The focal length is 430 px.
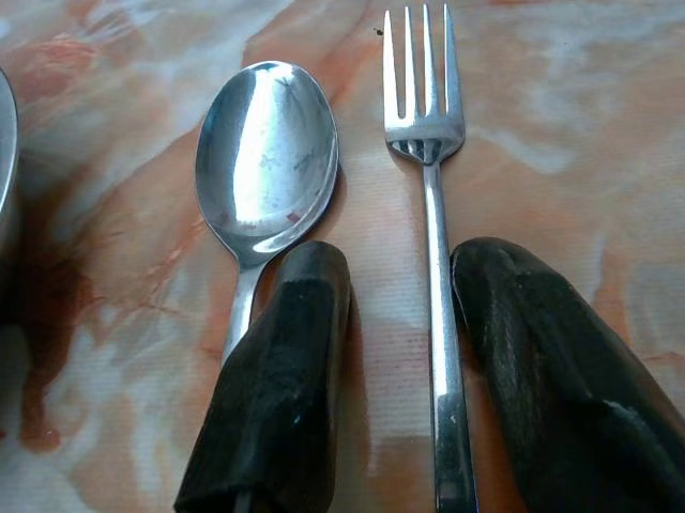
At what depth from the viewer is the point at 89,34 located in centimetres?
18.6

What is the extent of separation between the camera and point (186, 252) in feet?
0.388

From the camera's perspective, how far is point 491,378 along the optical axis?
8.5 cm

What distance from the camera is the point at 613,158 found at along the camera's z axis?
11.4 centimetres

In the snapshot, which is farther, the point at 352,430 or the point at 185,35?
the point at 185,35

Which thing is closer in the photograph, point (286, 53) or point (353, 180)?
point (353, 180)

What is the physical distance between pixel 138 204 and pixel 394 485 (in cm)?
10.5

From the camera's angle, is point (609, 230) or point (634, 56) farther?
point (634, 56)

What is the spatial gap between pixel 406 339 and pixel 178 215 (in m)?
0.075

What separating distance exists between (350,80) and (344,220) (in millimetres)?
57

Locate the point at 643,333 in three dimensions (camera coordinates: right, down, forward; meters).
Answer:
(0.063, 0.016, 0.090)

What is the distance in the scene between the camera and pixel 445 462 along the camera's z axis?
0.273 feet

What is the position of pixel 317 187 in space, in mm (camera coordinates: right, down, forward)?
(-7, -18, 115)

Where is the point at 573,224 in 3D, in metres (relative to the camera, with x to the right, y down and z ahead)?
(0.056, -0.007, 0.105)

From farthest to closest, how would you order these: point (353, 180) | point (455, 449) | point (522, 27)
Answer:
1. point (522, 27)
2. point (353, 180)
3. point (455, 449)

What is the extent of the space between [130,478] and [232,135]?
0.088m

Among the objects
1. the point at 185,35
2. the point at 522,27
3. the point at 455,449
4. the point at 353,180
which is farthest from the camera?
the point at 185,35

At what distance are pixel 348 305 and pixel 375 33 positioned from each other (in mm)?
108

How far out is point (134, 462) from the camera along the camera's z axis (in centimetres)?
9.3

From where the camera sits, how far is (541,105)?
12.6 centimetres

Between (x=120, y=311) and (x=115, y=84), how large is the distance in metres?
0.101

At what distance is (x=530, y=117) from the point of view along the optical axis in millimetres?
125

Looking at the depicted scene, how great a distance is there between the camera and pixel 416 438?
85 millimetres
